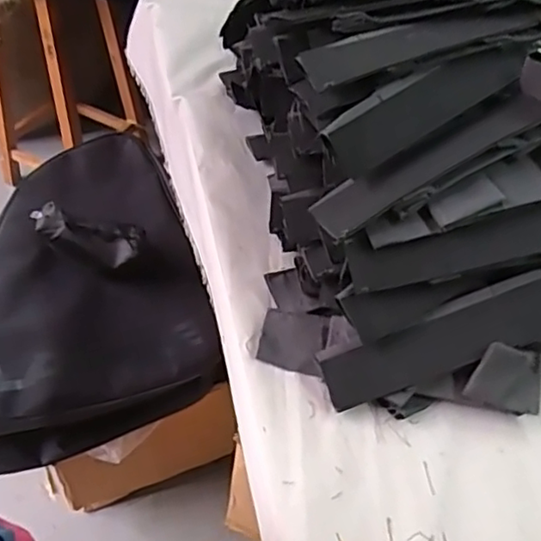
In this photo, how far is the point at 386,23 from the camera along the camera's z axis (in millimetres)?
473

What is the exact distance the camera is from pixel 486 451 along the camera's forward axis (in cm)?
42.6

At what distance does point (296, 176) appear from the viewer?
1.590 ft

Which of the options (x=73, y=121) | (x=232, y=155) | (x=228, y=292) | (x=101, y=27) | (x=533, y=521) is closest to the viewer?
(x=533, y=521)

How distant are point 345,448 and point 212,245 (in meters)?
0.22

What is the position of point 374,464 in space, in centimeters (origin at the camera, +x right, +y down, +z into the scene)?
(6.9, 12.9, 41.2)

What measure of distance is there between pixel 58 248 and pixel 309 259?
0.54 meters

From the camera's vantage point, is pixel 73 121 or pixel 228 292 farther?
pixel 73 121

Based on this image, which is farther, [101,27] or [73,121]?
[73,121]

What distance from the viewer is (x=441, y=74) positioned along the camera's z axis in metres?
0.46

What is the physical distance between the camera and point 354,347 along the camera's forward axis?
438 mm

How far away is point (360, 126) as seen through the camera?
1.444ft

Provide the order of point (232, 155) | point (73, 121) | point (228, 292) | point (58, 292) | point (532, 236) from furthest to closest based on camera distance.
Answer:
point (73, 121)
point (58, 292)
point (232, 155)
point (228, 292)
point (532, 236)

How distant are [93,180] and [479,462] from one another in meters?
0.80

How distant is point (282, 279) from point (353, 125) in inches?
5.13

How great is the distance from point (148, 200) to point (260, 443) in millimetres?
687

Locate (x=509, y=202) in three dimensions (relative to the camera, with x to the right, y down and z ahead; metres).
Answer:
(0.171, -0.048, 0.445)

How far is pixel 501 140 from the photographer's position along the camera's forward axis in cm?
44.1

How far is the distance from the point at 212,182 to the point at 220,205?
0.03m

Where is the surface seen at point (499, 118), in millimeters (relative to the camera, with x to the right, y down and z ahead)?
(168, -112, 459)

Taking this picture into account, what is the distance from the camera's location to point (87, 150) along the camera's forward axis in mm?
1031

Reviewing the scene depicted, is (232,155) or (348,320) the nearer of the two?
(348,320)

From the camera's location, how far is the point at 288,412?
1.429 ft
